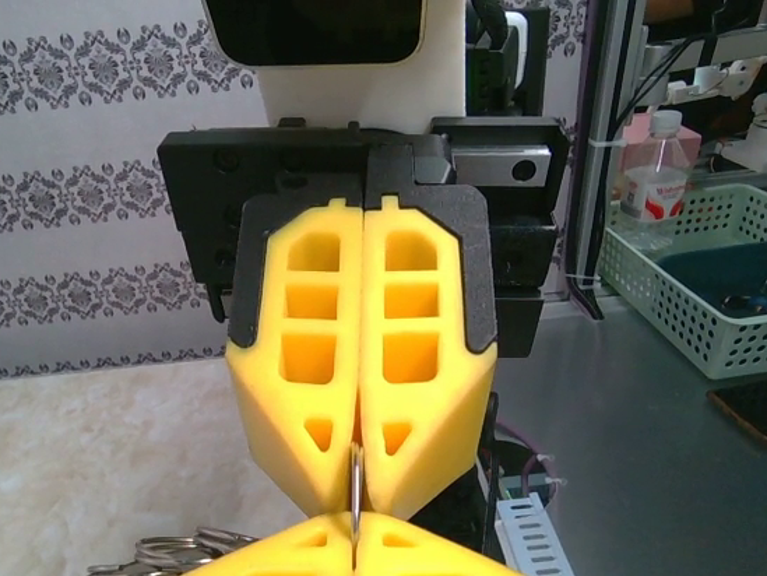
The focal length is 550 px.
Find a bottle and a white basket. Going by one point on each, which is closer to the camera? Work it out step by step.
Bottle: pixel (655, 175), depth ≈ 64.5 cm
White basket: pixel (724, 216), depth ≈ 81.6 cm
Depths: 64.5 < 81.6
Closer to the camera: bottle
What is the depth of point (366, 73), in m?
0.131
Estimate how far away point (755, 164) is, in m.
1.003
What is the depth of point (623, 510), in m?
0.457
